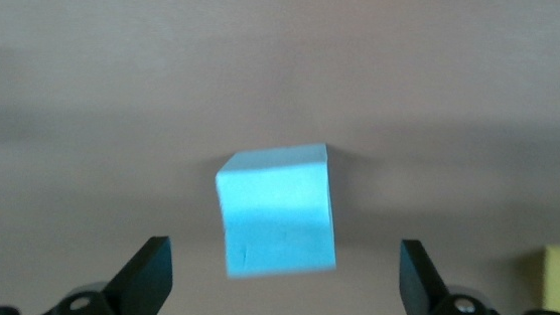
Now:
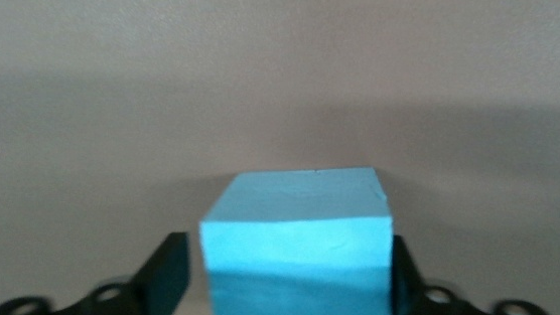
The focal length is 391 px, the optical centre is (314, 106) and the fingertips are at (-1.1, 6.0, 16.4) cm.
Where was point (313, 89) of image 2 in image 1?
[283, 93]
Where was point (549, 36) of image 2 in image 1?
[438, 57]
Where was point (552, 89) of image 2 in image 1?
[443, 92]
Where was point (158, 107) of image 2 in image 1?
[179, 110]
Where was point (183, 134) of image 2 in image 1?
[197, 127]
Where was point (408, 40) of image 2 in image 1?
[344, 60]
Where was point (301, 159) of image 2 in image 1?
[277, 140]
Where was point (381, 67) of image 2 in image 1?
[327, 78]
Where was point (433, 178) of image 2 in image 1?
[366, 150]
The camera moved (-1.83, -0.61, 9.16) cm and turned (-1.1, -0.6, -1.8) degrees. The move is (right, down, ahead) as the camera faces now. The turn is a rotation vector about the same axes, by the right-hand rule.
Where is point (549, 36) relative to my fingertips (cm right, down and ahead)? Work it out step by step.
Match in image 1: (438, 57)
Lens distortion: small
With the camera's turn undone = (438, 57) rotated by (1.1, 0.6, 1.8) degrees = (444, 53)
Disparity in x = 444 - 549 = -105 px
Pixels from centre = 444 - 314 = 130 px
Depth = (focal length * move right - pixels from centre * move ahead) / disparity = (391 * (-1.83) - 130 * 9.16) / (-105) = (-715.53 - 1190.8) / (-105) = -1906.33 / (-105) = 18.2 cm
Right of the camera = (x - centre x) * depth / focal length = (549 - 314) * 18.2 / 391 = 10.9 cm
Down from the camera = (y - centre y) * depth / focal length = (36 - 106) * 18.2 / 391 = -3.3 cm
From the fingertips = (right, down, depth) - fingertips = (10.9, -3.3, 18.2) - (-1.1, 6.0, 16.4) = (12.0, -9.3, 1.8) cm
Is that point where the fingertips would close? no
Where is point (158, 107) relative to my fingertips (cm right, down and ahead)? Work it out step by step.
Match in image 1: (179, 110)
Lens distortion: small
With the camera's turn undone = (179, 110) rotated by (1.1, 0.6, 1.8) degrees = (184, 98)
Disparity in x = 184 - 158 = 26 px
Pixels from centre = 184 - 314 = -130 px
Depth = (focal length * move right - pixels from centre * move ahead) / disparity = (391 * (-1.83) - (-130) * 9.16) / 26 = (-715.53 - (-1190.8)) / 26 = 475.27 / 26 = 18.3 cm
Right of the camera = (x - centre x) * depth / focal length = (158 - 314) * 18.3 / 391 = -7.3 cm
Down from the camera = (y - centre y) * depth / focal length = (107 - 106) * 18.3 / 391 = 0.0 cm
From the fingertips = (right, down, depth) - fingertips = (-7.3, 0.0, 18.3) - (-1.1, 6.0, 16.4) = (-6.2, -6.0, 1.9) cm
Is that point where the fingertips would close? no
